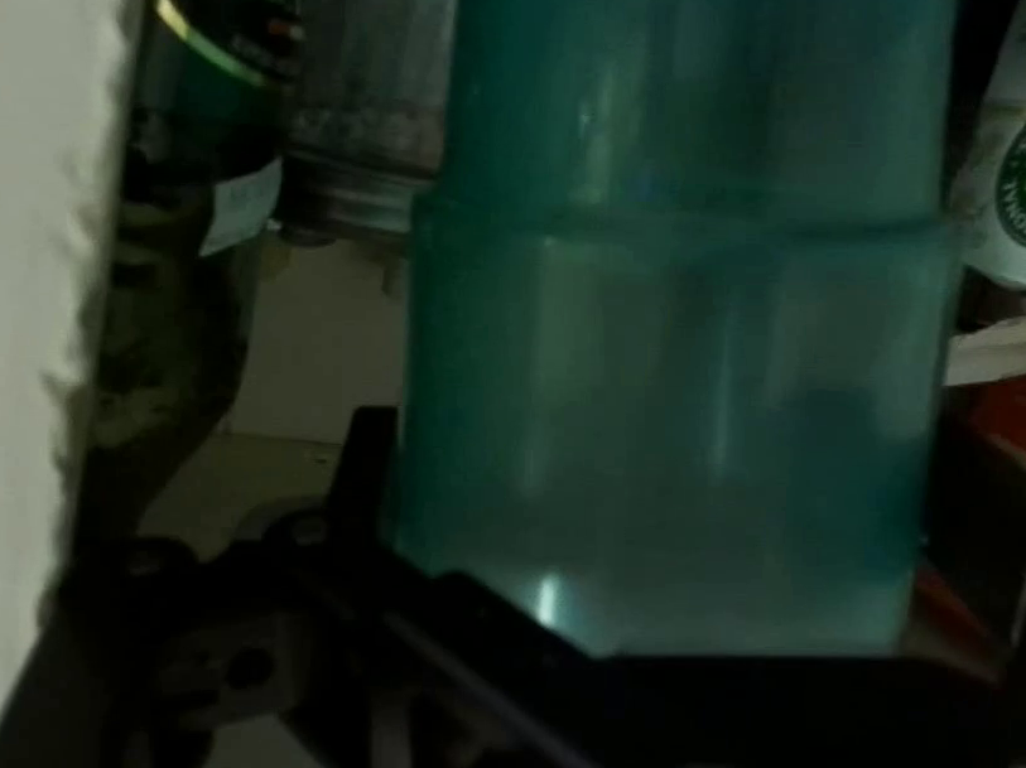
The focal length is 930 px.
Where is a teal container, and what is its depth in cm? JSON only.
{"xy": [684, 267], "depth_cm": 12.4}
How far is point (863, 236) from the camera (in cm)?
12.8
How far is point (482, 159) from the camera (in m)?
0.135
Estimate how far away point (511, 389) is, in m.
0.129
